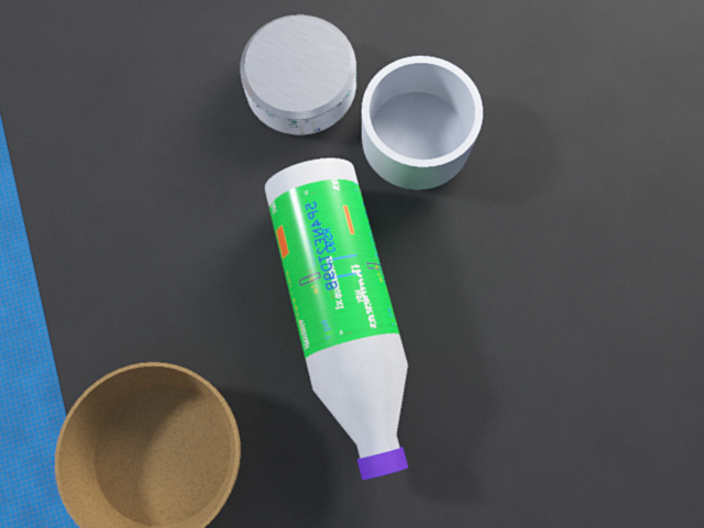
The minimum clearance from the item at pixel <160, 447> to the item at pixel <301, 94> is 19.0 cm.
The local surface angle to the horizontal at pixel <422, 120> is 0 degrees.
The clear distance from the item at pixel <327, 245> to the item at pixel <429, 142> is 1.9 cm.
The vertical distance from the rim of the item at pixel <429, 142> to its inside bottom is 4.3 cm.
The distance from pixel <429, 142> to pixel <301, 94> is 10.2 cm.
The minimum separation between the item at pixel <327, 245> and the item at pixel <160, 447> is 5.3 cm.
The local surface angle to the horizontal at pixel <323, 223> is 1 degree.
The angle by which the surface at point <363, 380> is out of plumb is 65 degrees.
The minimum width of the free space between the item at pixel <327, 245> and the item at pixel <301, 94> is 4.6 cm.
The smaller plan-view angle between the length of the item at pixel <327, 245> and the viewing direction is 14 degrees.
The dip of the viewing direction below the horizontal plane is 76 degrees.
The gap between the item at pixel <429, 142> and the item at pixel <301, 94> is 1.4 cm.
